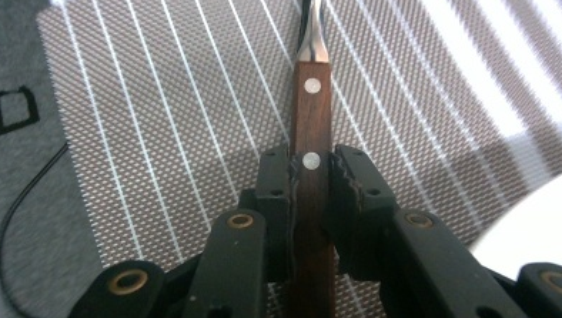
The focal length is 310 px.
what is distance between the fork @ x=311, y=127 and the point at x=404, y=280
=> About 5.0cm apart.
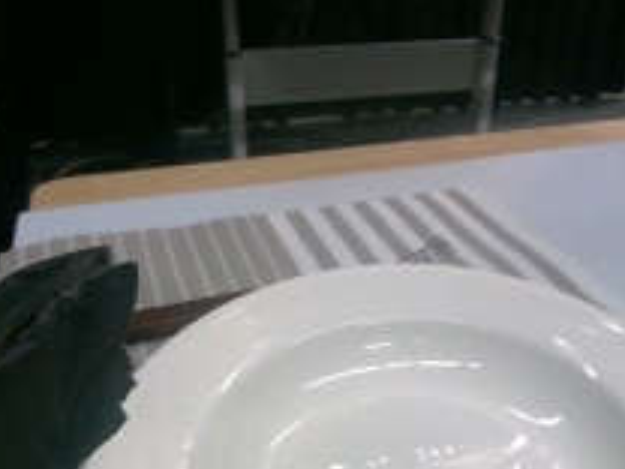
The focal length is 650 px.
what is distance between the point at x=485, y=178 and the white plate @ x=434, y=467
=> About 28.1cm apart.
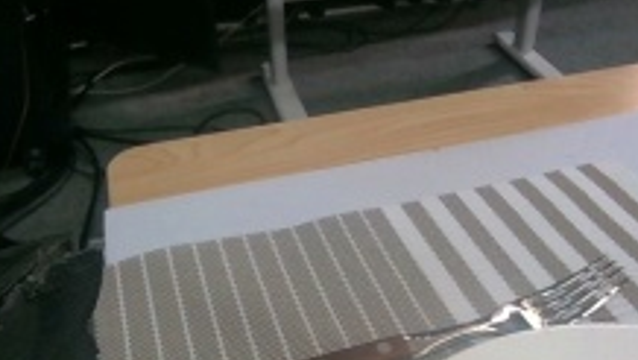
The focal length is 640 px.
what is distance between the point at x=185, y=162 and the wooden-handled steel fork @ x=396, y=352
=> About 22.3cm apart.
